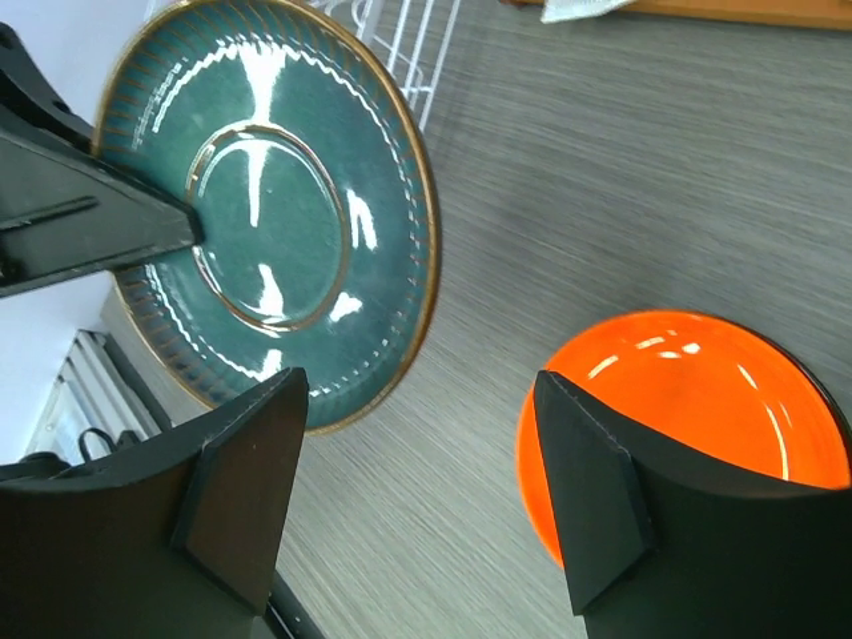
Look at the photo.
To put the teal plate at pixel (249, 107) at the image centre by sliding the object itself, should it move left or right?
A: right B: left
A

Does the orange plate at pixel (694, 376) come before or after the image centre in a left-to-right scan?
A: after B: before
A

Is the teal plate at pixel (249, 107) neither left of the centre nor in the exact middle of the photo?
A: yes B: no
B

